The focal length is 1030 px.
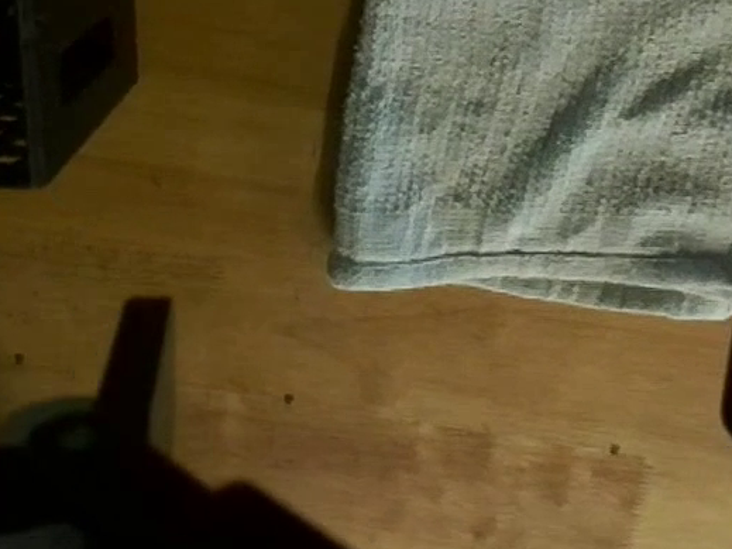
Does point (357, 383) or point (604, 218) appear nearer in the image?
point (604, 218)

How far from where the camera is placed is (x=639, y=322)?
19.72 inches

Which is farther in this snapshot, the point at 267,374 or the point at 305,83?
the point at 267,374

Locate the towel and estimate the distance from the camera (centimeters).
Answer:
[594, 51], 43.7 centimeters

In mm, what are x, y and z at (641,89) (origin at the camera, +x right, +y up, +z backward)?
(115, 78, -445)

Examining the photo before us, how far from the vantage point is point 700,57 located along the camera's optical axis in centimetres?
43.7

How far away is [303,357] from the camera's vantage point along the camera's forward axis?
51.8 cm

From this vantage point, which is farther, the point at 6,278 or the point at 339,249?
the point at 6,278

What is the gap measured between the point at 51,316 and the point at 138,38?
6.08 inches

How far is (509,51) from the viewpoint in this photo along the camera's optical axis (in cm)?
43.8

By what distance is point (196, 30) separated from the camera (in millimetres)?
443

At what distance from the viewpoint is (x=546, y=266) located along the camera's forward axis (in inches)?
18.92

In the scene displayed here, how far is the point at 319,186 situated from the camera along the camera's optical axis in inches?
18.73

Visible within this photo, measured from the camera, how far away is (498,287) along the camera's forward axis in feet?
1.61

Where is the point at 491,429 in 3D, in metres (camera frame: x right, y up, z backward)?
(0.061, -0.076, -0.532)

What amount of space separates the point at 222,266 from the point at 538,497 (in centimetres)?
20.1

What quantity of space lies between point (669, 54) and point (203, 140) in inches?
8.00
